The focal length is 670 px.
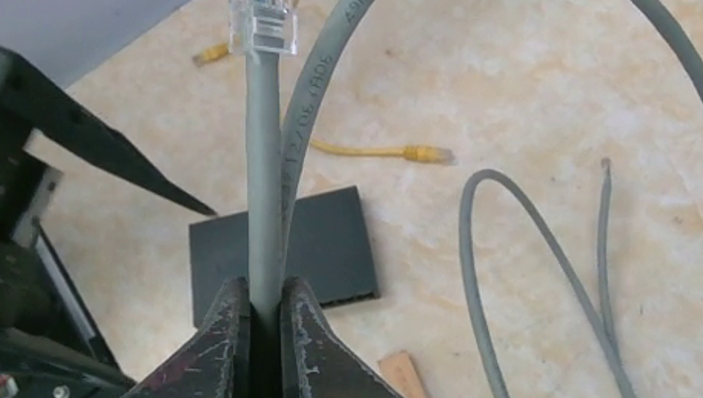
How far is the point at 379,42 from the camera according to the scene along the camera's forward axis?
2.305 feet

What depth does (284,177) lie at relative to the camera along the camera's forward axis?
13.2 centimetres

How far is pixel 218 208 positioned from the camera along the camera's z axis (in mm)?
636

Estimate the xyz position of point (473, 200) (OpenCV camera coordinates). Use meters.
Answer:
(0.106, 0.001, 0.597)

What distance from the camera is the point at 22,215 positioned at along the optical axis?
1.046 feet

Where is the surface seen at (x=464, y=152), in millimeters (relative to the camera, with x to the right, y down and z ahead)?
(102, -42, 623)

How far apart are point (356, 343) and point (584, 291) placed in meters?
0.18

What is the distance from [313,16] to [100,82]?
0.26 meters

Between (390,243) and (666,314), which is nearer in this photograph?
(666,314)

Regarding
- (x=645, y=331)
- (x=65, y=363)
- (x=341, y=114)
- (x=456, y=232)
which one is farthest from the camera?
(x=341, y=114)

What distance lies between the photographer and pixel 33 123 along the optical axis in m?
0.27

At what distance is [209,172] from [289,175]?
0.54 metres

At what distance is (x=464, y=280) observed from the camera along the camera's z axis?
56.3 centimetres

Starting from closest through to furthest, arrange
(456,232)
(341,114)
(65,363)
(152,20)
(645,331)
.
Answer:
(65,363) < (645,331) < (456,232) < (341,114) < (152,20)

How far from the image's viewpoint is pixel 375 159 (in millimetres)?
635

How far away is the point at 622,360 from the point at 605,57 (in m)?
0.29

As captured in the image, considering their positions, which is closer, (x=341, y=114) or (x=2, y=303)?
(x=2, y=303)

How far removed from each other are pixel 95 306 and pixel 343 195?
0.836 ft

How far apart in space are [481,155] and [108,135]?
396 millimetres

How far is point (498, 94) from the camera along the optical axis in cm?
64.7

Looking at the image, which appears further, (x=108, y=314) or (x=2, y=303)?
(x=108, y=314)

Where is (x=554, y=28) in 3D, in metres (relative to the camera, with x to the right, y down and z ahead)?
(0.199, -0.168, 0.675)

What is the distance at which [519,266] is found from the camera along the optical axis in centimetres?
56.1
